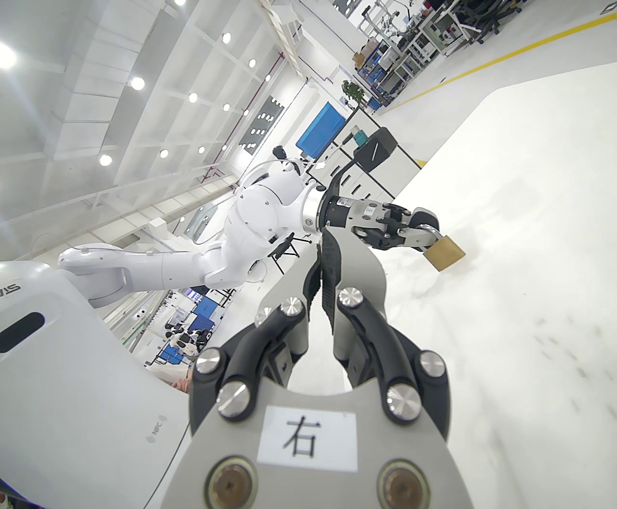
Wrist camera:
Question: What's the range from the camera to the spot at (510, 169)?
Answer: around 0.315m

Question: Okay, how far behind the spot at (98, 416) does the spot at (169, 81) sit?
Answer: around 3.203m

Question: distance from camera to the spot at (372, 180)?
Answer: around 2.229m

Question: Report the depth value at the spot at (171, 438).
Answer: around 0.320m

